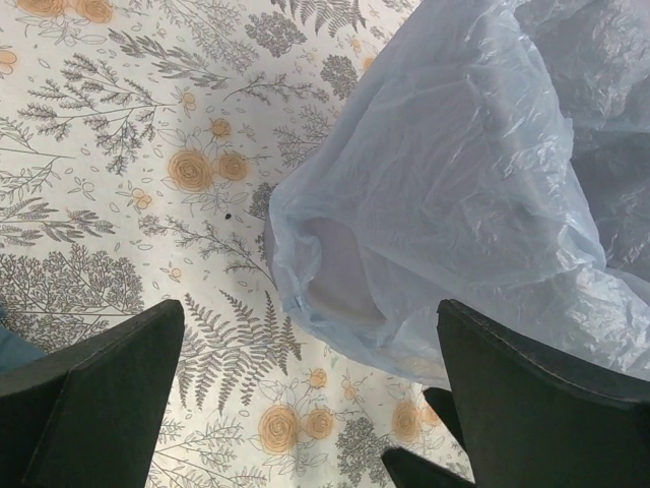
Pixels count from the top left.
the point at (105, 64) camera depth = 36.6 cm
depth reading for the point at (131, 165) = 35.8 cm
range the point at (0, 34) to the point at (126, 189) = 14.7 cm
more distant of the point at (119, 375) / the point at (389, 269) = the point at (389, 269)
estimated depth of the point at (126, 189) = 35.2 cm
